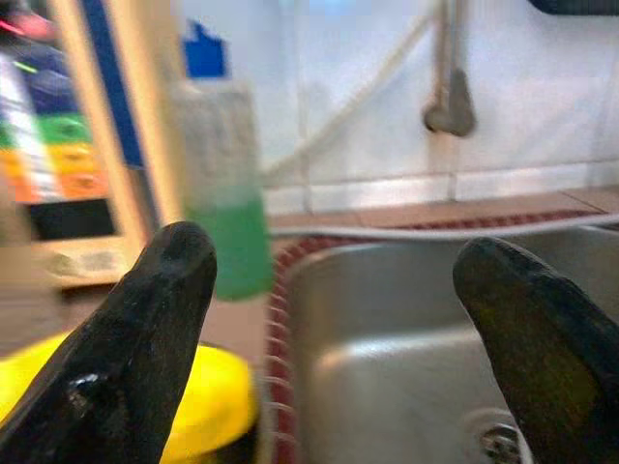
Prompt: the surface at [29, 160] or the surface at [32, 360] nearer to camera
Response: The surface at [32, 360]

Prompt: the surface at [336, 419] or the surface at [189, 72] nearer to camera
Response: The surface at [189, 72]

Prompt: What's the depth of the surface at [614, 280] in this frame? Round it.
Response: 17 inches

Prompt: How far would I have to move to get from the surface at [336, 419] to the surface at [32, 360] in a straight line? Round it.
Response: 12 inches

Prompt: Estimate depth: the surface at [316, 20]. Round it.
Response: 16 inches

Prompt: Depth to the surface at [355, 231], please. Round it.
Response: 17 inches

Prompt: So how far is the surface at [614, 280] from the surface at [189, 72]? Round it.
Response: 19 inches

